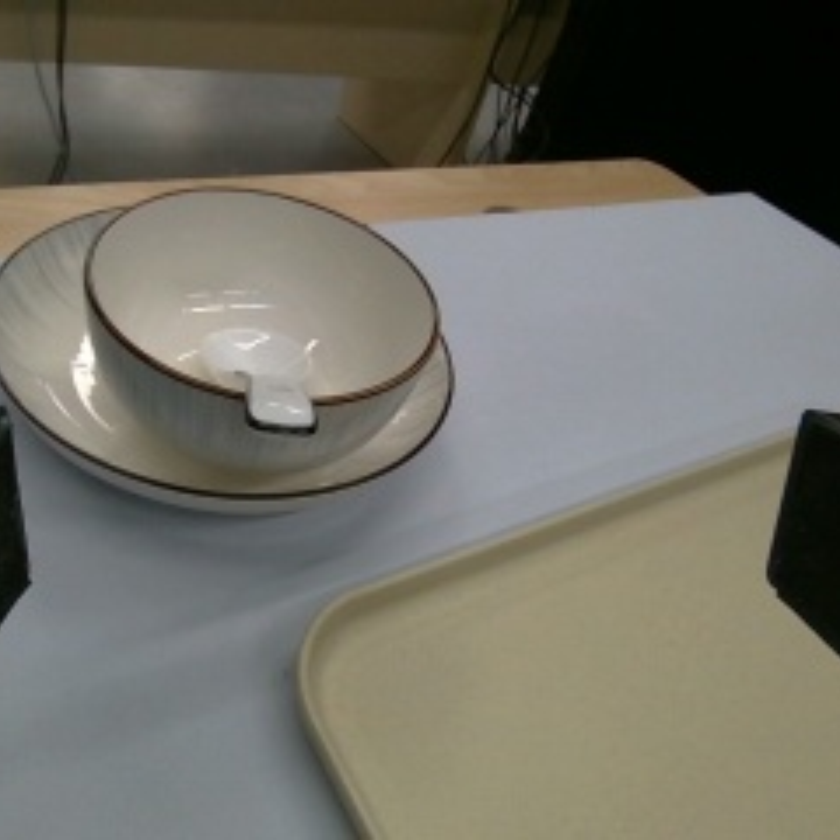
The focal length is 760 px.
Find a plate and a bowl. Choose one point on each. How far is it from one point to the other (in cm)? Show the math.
Plate: pixel (36, 344), depth: about 28.6 cm
Bowl: pixel (264, 327), depth: about 29.6 cm
Offset in the image plane: about 8.5 cm
Depth offset = 29.6 - 28.6 = 1.0 cm
Total distance = sqrt(offset in the image plane^2 + depth offset^2) = sqrt(8.5^2 + 1.0^2) = 8.6 cm
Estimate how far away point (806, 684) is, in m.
0.267
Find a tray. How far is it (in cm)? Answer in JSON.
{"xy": [568, 687], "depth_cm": 24.4}
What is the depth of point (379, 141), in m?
2.189
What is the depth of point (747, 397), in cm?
40.2
